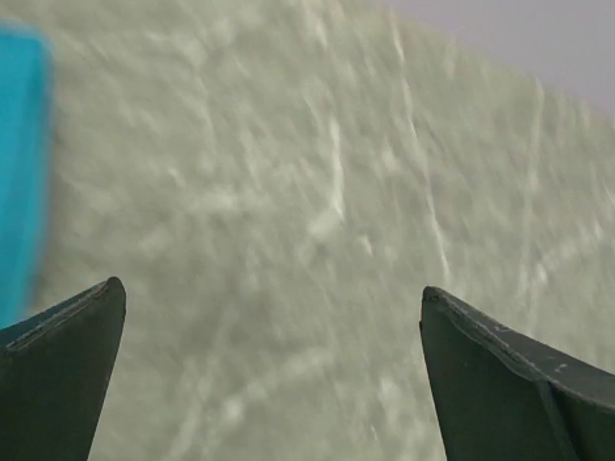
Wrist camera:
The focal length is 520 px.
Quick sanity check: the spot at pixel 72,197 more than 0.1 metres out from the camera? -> Yes
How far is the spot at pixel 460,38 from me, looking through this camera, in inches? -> 24.7 inches from the camera.
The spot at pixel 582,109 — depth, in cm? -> Depth: 72.3 centimetres.
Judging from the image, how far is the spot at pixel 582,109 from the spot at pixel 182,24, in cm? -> Roughly 56.5 centimetres in a straight line.
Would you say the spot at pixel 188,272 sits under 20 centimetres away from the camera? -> No
